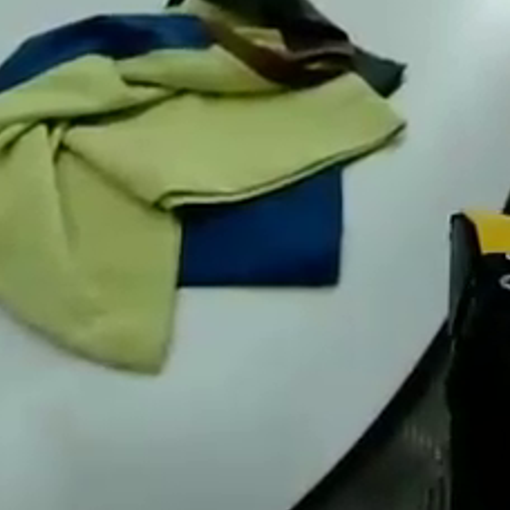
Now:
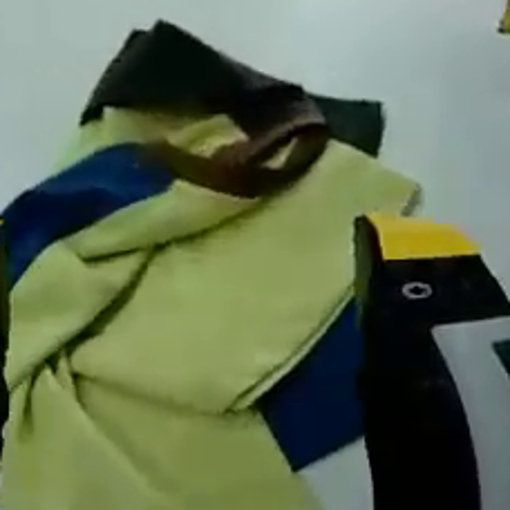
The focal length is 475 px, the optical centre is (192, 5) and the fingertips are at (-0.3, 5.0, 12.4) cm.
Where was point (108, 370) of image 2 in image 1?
[89, 146]
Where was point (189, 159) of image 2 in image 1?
[233, 37]
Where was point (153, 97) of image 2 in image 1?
out of view
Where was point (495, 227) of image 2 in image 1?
[462, 178]
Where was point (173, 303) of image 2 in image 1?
[168, 125]
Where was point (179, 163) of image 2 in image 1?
[224, 37]
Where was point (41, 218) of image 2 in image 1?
[102, 34]
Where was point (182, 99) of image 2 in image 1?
[247, 1]
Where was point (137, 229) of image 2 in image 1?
[170, 67]
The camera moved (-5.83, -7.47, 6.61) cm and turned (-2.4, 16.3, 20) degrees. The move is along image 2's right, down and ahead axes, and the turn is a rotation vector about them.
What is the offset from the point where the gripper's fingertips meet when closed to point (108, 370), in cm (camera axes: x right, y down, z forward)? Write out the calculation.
Match in image 1: (89, 146)
Lens distortion: too large to triangulate
Depth ≈ 17.3 cm
Right of the camera ≈ -4.0 cm
Down from the camera ≈ 17.2 cm
From the fingertips = (right, down, depth) − fingertips = (-4.0, 17.2, 17.3) − (-0.3, 5.0, 12.4) = (-3.7, 12.2, 4.9) cm
Would closing now pinch that exact spot? no
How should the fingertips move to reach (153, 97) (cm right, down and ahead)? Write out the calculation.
Match in image 1: out of view, so can't triangulate
Depth ≈ 30.7 cm
Right of the camera = (x − centre x) × depth ÷ focal length = (153 − 192) × 30.7 ÷ 475 = -2.5 cm
Down from the camera = (y − centre y) × depth ÷ focal length = (97 − 5) × 30.7 ÷ 475 = 5.9 cm
From the fingertips = (right, down, depth) − fingertips = (-2.5, 5.9, 30.7) − (-0.3, 5.0, 12.4) = (-2.2, 0.9, 18.3) cm
Would closing now pinch that exact spot? no
